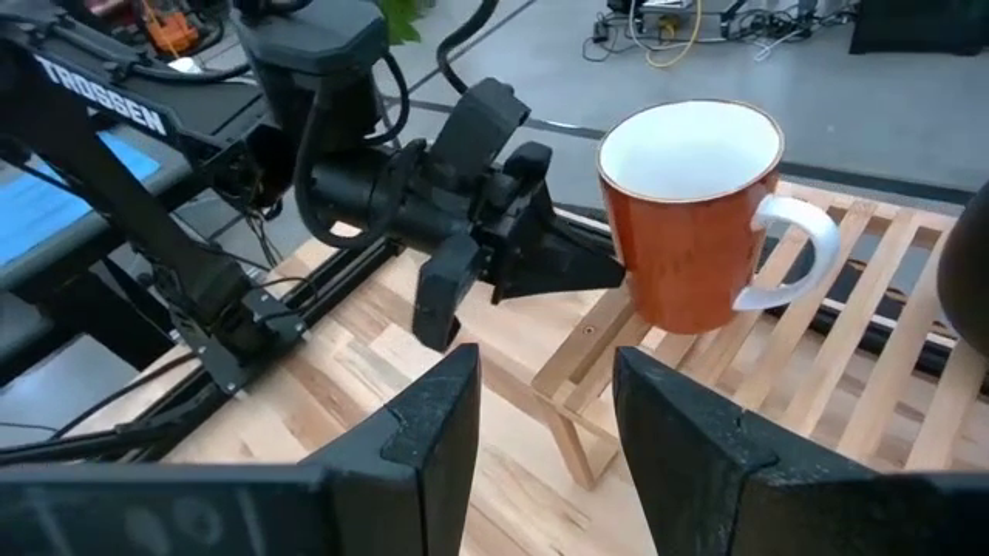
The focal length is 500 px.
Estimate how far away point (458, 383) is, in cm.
8.4
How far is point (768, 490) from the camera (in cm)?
5.4
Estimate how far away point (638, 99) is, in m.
2.613
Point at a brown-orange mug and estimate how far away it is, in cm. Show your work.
Location: (642, 286)
Endpoints: (681, 103), (750, 309)
Span in pixels = sqrt((750 - 681)^2 + (309 - 103)^2) = 217 px
Real span: about 12.8 cm
Depth = focal length * real span / span in pixels = 500 * 12.8 / 217 = 29.5 cm
